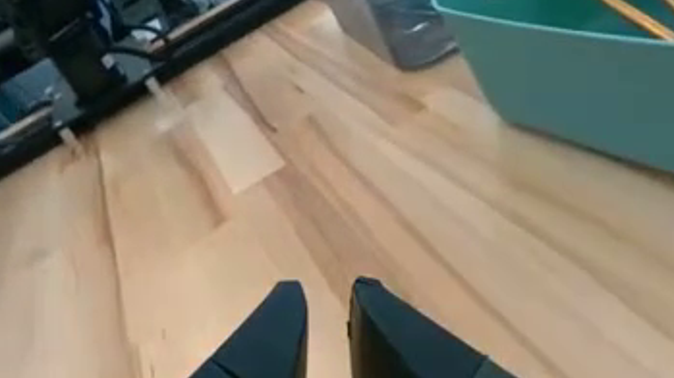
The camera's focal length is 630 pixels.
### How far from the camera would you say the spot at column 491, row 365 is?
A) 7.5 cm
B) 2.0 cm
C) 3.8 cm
A) 7.5 cm

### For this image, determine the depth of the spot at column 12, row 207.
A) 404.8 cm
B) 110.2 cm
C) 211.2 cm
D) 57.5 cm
D) 57.5 cm

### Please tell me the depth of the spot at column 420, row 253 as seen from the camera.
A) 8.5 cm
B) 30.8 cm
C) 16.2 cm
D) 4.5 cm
B) 30.8 cm

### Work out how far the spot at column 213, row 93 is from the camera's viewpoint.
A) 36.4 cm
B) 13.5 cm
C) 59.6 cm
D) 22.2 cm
C) 59.6 cm

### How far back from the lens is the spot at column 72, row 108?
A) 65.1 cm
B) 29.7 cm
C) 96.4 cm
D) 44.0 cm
A) 65.1 cm

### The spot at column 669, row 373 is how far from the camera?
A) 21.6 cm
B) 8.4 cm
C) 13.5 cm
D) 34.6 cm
A) 21.6 cm

